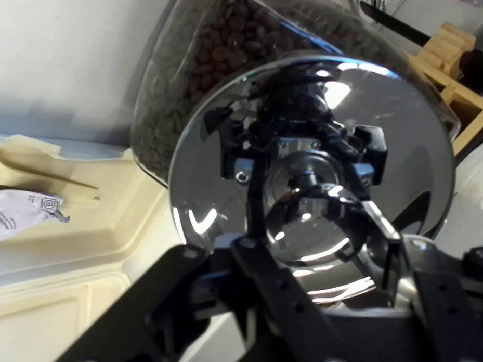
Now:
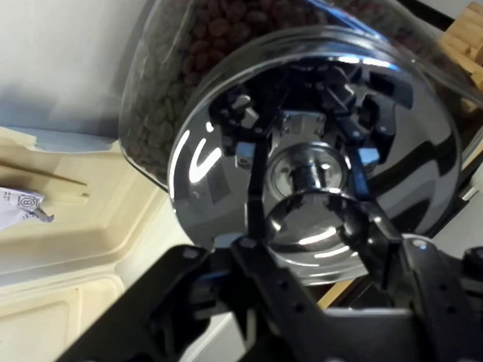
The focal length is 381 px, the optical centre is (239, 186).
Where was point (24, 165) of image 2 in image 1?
[45, 171]
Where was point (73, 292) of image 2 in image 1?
[83, 289]
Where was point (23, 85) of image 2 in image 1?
[48, 101]
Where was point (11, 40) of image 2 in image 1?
[40, 63]
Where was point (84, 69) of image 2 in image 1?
[100, 86]
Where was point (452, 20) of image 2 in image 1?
[428, 38]
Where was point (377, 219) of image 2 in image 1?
moved
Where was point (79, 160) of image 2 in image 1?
[93, 167]
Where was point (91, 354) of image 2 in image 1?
on the gripper
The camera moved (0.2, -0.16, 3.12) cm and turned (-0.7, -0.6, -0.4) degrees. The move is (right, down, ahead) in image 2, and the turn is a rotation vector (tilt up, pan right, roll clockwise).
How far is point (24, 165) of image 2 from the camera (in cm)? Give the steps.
Same point in image 1: (45, 171)
Lens distortion: small
Without the rotation = (45, 171) rotated by (0.7, 0.6, 0.4) degrees = (50, 165)
Parallax in x = 50 - 24 = 26 px
Pixels from centre = 50 - 239 = -189 px
Depth = (focal length * move right - pixels from centre * move ahead) / parallax = (381 * 0.2 - (-189) * 3.12) / 26 = (76.2 - (-589.68)) / 26 = 665.88 / 26 = 25.6 cm
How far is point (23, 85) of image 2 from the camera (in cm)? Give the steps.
Same point in image 1: (48, 101)
Lens distortion: small
Without the rotation = (48, 101) rotated by (0.7, 0.6, 0.4) degrees = (53, 95)
Parallax in x = 53 - 23 = 30 px
Pixels from centre = 53 - 239 = -186 px
Depth = (focal length * move right - pixels from centre * move ahead) / parallax = (381 * 0.2 - (-186) * 3.12) / 30 = (76.2 - (-580.32)) / 30 = 656.52 / 30 = 21.9 cm
